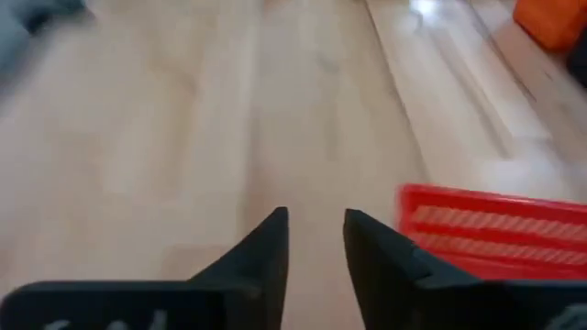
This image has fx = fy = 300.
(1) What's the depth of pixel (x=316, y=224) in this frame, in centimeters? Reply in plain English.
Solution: Maybe 19.2 centimeters.
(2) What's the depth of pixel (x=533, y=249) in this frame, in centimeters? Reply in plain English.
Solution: Maybe 16.4 centimeters.
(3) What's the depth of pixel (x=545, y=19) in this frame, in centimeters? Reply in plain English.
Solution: Maybe 35.8 centimeters.
